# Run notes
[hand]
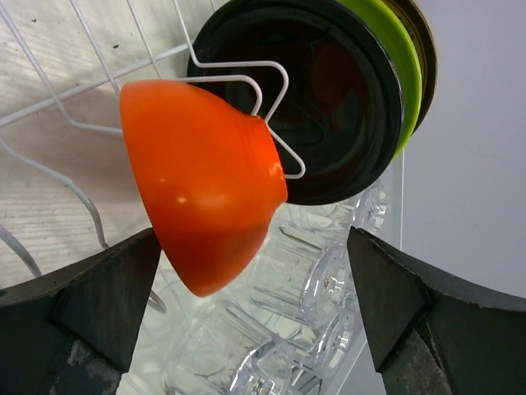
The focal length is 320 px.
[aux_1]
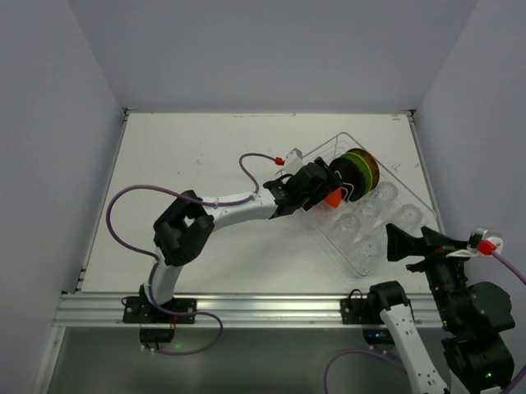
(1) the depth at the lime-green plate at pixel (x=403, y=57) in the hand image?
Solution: 187 mm
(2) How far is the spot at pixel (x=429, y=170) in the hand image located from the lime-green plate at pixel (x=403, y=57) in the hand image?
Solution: 336 mm
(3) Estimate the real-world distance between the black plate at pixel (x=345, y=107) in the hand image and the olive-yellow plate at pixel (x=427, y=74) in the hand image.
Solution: 63 mm
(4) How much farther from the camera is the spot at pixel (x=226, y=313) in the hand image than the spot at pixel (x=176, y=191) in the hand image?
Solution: 102 mm
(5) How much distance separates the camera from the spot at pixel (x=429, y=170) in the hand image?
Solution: 479 mm
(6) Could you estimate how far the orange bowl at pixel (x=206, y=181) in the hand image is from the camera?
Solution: 123 mm
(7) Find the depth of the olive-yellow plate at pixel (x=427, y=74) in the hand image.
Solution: 215 mm
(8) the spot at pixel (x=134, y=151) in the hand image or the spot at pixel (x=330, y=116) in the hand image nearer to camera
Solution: the spot at pixel (x=134, y=151) in the hand image
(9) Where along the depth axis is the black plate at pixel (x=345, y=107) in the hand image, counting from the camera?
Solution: 208 mm
